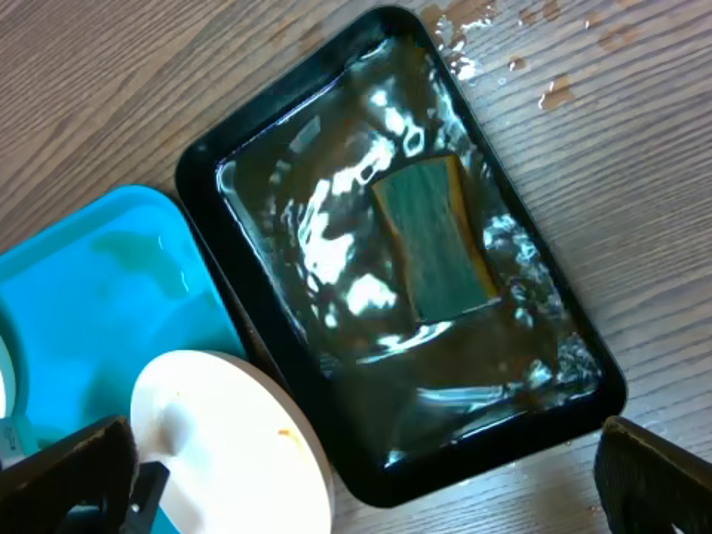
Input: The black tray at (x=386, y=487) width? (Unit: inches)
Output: About 8.1 in.
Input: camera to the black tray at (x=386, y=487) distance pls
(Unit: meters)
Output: About 0.349 m.
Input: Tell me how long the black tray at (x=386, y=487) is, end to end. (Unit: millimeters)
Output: About 292 mm.
